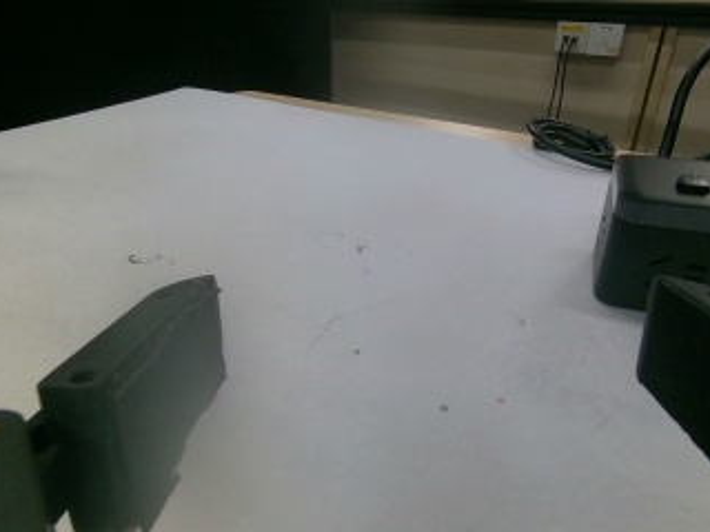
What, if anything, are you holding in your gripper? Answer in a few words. Nothing; the gripper is empty.
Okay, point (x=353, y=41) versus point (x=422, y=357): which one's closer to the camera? point (x=422, y=357)
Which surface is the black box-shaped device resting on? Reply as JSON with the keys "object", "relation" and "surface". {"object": "black box-shaped device", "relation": "on", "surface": "white tabletop"}
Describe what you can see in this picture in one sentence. My two dark gripper fingers are spread above a mostly bare white tabletop with a few small marks, with a black box-shaped device at the right and a coiled black cable near the far edge, below a wall socket.
